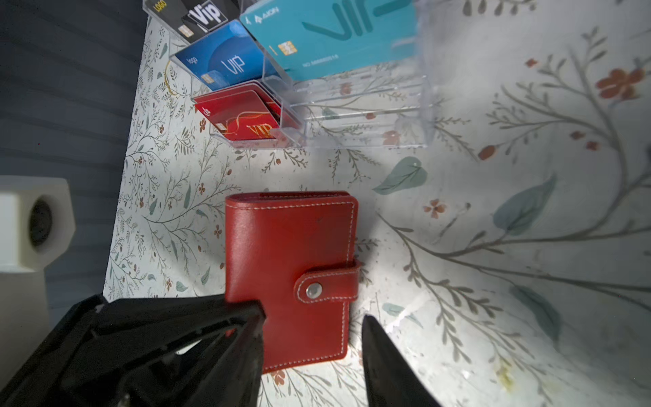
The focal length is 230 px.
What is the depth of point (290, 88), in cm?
17.4
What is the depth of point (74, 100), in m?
0.435
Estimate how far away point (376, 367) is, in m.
0.079
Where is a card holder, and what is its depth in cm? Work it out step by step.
Pixel: (281, 253)
Edge pixels: (225, 283), (357, 282)
Size in the image = sqrt((357 - 225)^2 + (283 - 282)^2) = 132 px
Physical size ≈ 7.4 cm
Depth = focal length * physical size / size in the image = 230 * 7.4 / 132 = 12.9 cm
